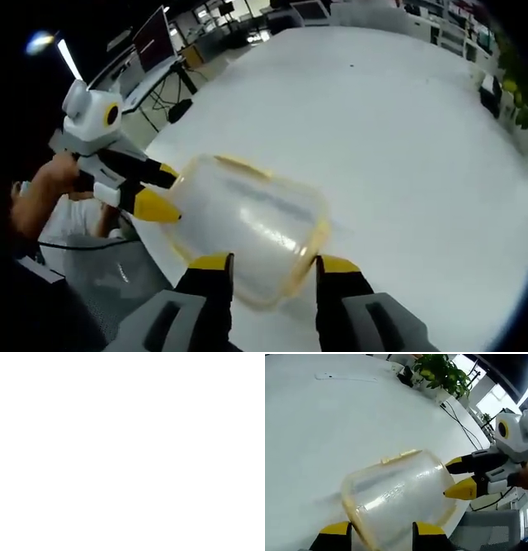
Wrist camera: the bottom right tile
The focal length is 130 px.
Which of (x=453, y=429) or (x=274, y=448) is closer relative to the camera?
(x=274, y=448)

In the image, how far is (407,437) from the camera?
0.33m

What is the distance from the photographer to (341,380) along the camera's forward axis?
0.36 m

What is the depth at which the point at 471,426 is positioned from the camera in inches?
40.21

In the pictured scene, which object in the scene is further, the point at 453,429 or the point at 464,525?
the point at 453,429

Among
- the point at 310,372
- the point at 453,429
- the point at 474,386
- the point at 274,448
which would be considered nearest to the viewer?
the point at 274,448

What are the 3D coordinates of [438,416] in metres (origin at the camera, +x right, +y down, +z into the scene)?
(0.218, -0.187, 0.602)

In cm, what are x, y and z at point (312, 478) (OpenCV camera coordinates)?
(-12.3, 3.6, 15.3)

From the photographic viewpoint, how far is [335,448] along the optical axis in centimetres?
20.4

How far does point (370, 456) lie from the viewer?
0.768 feet

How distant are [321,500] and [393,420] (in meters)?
0.27

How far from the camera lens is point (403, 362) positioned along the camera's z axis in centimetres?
124.1

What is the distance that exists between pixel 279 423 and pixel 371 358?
3.038 feet

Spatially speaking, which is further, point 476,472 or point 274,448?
point 476,472

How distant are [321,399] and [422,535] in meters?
0.33

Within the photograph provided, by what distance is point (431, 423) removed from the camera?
0.49 metres

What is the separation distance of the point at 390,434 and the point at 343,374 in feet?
1.11

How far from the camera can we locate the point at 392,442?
290 millimetres

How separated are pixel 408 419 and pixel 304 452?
1.034 feet

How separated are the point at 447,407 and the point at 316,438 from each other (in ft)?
3.01

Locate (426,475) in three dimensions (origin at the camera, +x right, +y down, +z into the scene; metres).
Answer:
(0.043, 0.032, 0.175)

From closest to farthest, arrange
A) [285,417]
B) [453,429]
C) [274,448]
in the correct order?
[274,448] → [285,417] → [453,429]

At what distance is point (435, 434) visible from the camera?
0.44 metres
